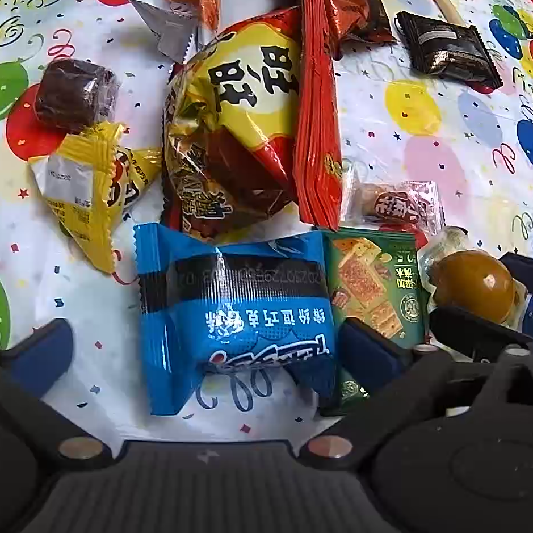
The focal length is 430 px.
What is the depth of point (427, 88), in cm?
24.3
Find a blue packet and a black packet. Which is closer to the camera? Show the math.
Blue packet: pixel (243, 305), depth ≈ 13.5 cm
Black packet: pixel (442, 49), depth ≈ 23.7 cm
Compare the depths: 13.5 < 23.7
Answer: blue packet
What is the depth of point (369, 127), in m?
0.22
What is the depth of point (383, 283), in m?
0.17
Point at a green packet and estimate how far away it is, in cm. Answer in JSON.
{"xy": [373, 269], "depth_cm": 17.6}
